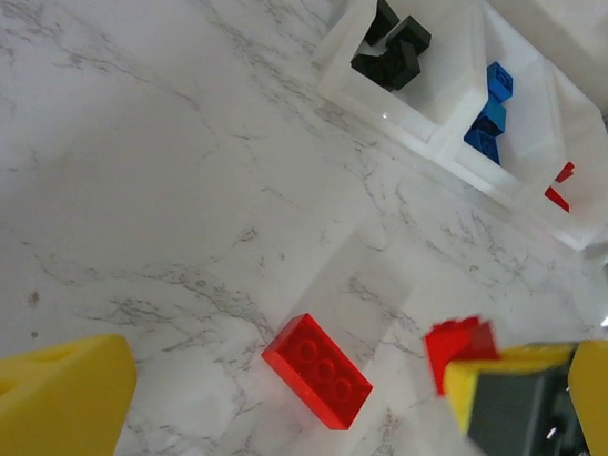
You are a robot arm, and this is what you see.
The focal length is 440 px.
### How long does the red cube at pixel (302, 354) measure from end to end?
66 millimetres

### Ranking the blue brick at pixel (499, 82) and the marble at pixel (189, 203) by distance from the camera, which comes out farther?
The blue brick

### How broad is the red cube at pixel (302, 354)?
35 millimetres

